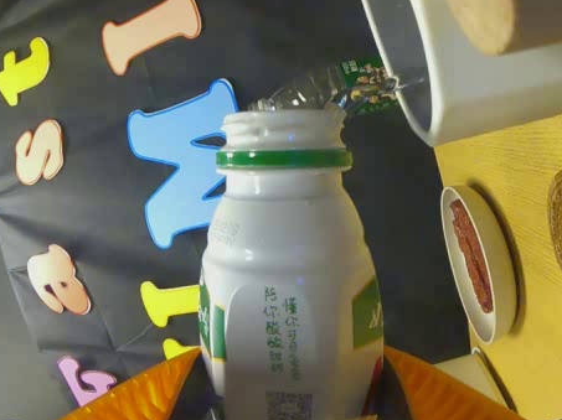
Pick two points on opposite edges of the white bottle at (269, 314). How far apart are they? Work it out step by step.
True size ≈ 4.8 cm
Edge pixels: (201, 323), (380, 301)
Size in the image = sqrt((380 - 201)^2 + (323 - 301)^2) = 180 px
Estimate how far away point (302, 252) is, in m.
0.096
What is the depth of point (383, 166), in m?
0.733
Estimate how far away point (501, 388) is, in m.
0.401
